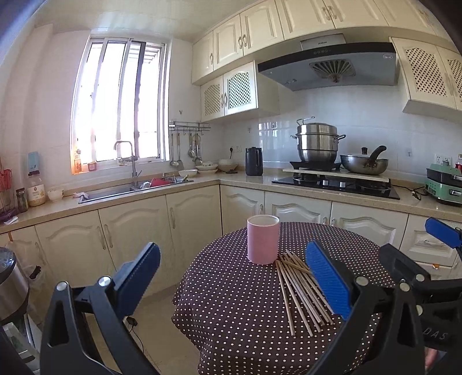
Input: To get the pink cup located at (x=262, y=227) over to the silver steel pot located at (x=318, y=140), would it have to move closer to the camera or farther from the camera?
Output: Farther.
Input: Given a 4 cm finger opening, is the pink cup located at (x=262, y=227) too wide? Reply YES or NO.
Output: YES.
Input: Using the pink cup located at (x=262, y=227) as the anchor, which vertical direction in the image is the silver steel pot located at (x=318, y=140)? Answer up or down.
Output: Up.
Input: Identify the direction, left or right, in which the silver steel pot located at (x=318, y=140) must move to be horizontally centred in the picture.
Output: Left.
